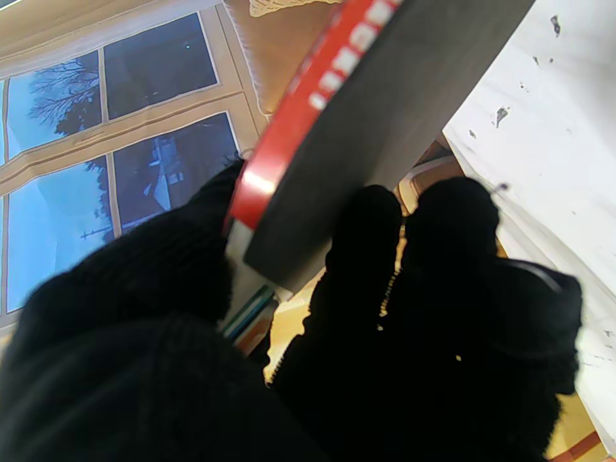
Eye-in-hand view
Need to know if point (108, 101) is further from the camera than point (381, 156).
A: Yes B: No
A
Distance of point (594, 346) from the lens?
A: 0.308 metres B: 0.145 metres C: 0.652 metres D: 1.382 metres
A
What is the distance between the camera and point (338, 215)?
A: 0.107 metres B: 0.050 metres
A
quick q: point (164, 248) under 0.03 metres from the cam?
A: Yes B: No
B
